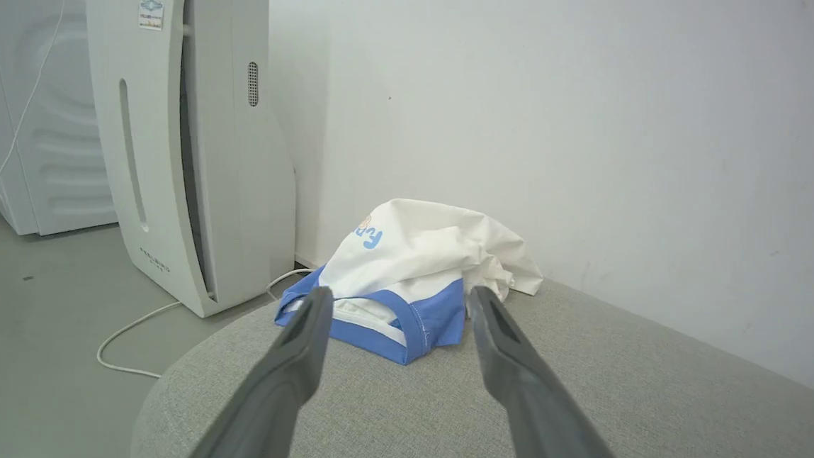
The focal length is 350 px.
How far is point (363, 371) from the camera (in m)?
0.307
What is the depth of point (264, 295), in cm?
103.7
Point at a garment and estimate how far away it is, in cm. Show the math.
Location: (426, 250)
Opposite edges: (362, 222), (441, 345)
Size in the image = √((441 - 362)² + (345 - 222)²) = 146 px
Physical size ≈ 15.9 cm
Distance from the camera = focal length · physical size / size in the image = 350 · 15.9 / 146 = 38.1 cm
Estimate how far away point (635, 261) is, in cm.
62.8
